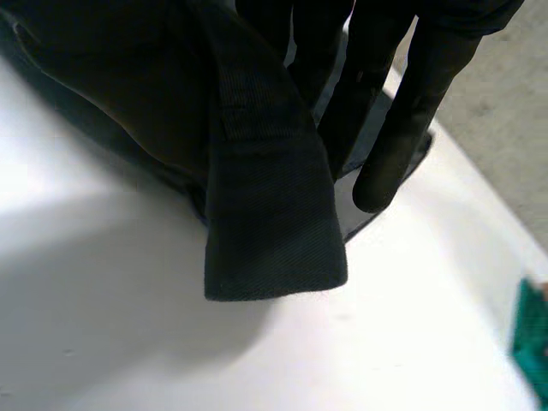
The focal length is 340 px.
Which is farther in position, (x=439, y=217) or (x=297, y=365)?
(x=439, y=217)

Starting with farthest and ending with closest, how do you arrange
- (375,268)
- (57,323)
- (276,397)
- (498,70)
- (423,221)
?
1. (498,70)
2. (423,221)
3. (375,268)
4. (276,397)
5. (57,323)

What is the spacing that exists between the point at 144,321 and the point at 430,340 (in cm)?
20.4

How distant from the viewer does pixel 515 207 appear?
633 millimetres

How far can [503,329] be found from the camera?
32.3 centimetres

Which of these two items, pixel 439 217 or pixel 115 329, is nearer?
pixel 115 329

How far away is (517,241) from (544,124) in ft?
0.710

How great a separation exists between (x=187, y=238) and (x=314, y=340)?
0.088 meters

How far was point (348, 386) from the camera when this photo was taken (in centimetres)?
18.0

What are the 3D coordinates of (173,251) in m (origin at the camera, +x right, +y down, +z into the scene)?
(-0.049, 0.024, 0.169)

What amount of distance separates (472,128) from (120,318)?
70.9cm

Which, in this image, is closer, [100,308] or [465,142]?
[100,308]

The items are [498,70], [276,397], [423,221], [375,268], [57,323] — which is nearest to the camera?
[57,323]

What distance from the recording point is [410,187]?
0.381 m

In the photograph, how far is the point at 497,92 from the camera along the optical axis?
2.010 ft

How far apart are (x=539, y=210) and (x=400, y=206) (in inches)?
17.86

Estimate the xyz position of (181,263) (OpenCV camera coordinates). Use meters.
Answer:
(-0.044, 0.030, 0.167)

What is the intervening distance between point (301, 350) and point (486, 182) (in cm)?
63.4

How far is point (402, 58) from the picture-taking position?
0.699m

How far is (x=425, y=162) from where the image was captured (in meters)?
0.467

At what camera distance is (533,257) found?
545mm

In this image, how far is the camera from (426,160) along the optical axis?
1.559 feet

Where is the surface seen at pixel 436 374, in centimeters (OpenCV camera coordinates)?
(11.2, 11.7, 22.7)
